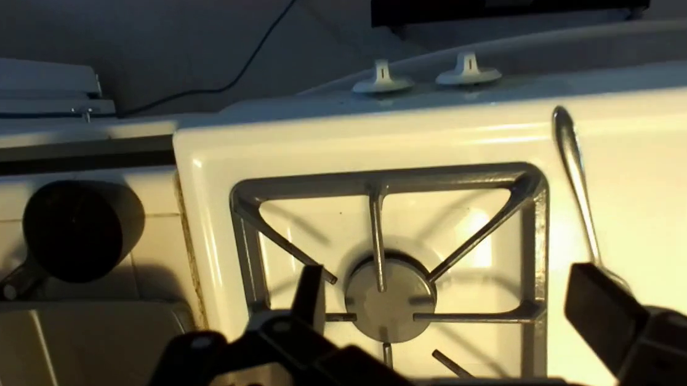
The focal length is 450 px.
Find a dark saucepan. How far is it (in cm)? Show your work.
Location: (77, 231)
Endpoints: (52, 183), (78, 282)
Size in the image = √((78 − 52)² + (282 − 183)²) = 102 px
Real size ≈ 8.7 cm
Distance = focal length × real size ÷ size in the image = 450 × 8.7 ÷ 102 = 38.4 cm
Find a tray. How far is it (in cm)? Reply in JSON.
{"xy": [90, 364], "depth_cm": 46.1}
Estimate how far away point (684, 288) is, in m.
0.347
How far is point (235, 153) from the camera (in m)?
0.380
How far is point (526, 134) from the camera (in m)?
0.335
